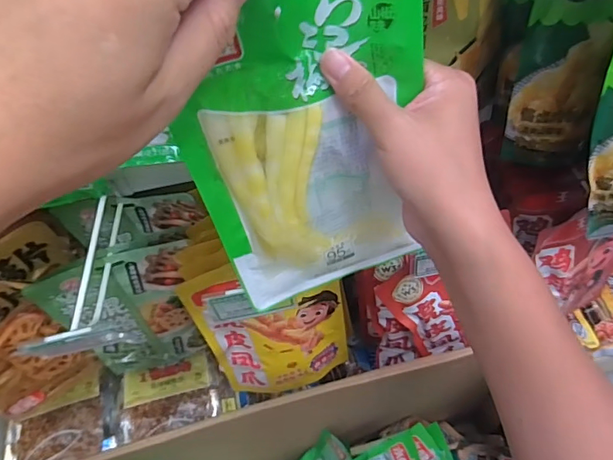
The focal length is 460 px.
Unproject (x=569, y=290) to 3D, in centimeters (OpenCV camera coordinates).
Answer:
(33.5, 7.7, 54.7)

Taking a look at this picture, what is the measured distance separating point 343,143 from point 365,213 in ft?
0.240

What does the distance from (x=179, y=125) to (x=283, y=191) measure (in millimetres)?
75

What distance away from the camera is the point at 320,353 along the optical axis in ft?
2.025

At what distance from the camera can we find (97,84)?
0.450 ft

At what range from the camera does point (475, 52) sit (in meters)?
0.440

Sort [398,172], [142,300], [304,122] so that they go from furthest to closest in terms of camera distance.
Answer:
[142,300], [304,122], [398,172]

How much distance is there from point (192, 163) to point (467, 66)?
0.995 ft

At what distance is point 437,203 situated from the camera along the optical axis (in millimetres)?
236

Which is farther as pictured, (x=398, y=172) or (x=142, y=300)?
(x=142, y=300)

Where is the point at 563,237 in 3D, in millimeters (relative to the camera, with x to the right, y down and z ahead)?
(289, 8, 479)

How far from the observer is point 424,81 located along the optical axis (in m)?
0.253

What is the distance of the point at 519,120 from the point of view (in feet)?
1.450

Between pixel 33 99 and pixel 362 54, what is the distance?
177 millimetres

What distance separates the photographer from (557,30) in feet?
1.241

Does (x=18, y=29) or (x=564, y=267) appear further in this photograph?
(x=564, y=267)

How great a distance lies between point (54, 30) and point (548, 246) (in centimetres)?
49.4

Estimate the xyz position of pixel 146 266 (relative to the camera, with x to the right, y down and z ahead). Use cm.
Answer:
(-17.4, 3.9, 54.7)

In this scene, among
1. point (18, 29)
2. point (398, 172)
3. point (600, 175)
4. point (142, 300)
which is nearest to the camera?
point (18, 29)

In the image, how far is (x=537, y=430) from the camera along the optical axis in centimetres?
24.9

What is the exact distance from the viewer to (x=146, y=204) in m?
0.591

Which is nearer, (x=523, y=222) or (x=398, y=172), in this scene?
(x=398, y=172)

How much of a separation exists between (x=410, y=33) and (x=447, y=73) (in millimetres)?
30
